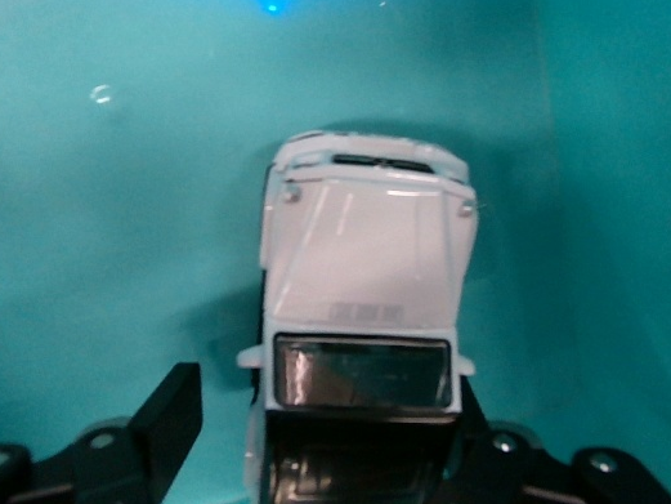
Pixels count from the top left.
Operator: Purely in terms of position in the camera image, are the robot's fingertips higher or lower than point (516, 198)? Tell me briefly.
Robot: The robot's fingertips are lower in the camera image.
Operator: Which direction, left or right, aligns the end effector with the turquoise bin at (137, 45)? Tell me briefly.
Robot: The turquoise bin? left.
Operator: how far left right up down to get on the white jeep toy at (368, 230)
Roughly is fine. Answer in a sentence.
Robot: It needs 1cm to the right and 6cm up.
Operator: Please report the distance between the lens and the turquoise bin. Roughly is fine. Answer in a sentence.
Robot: That's 12cm.
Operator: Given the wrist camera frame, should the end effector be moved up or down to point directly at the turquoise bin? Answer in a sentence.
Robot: It has to go up to point at the turquoise bin.
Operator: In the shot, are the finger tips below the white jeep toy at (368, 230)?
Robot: Yes.
